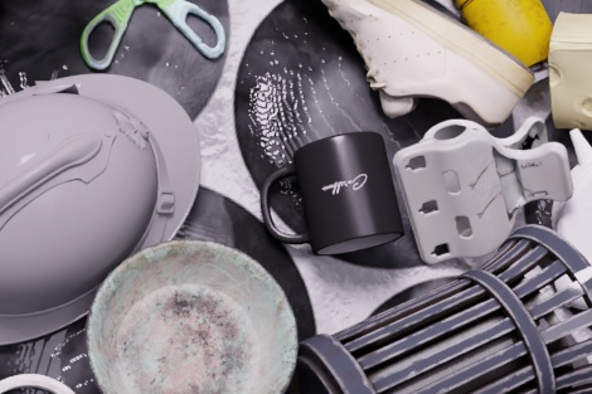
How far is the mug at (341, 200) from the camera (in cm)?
96.8
